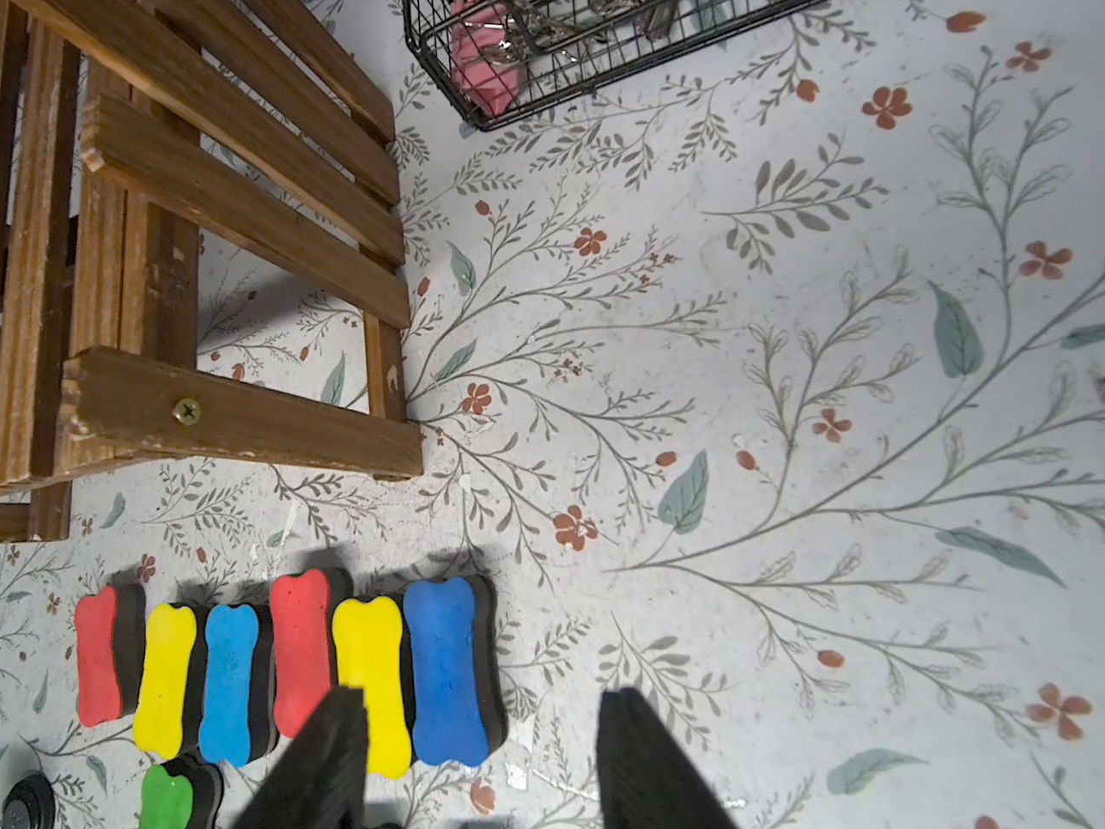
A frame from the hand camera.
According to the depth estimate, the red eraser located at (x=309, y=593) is 11 in from the camera.
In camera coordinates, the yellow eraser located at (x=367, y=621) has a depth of 11 in.
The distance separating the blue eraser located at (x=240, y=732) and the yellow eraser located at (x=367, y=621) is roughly 4 in.
